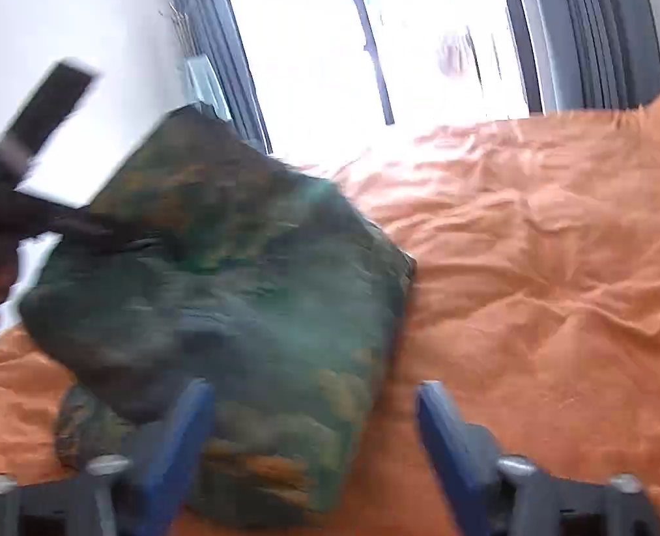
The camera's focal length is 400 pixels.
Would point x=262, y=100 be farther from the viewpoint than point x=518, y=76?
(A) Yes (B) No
(A)
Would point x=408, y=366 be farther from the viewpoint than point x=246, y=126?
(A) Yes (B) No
(B)
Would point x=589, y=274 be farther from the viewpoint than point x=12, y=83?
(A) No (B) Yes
(A)
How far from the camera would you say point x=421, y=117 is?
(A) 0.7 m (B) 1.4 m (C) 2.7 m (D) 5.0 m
(C)
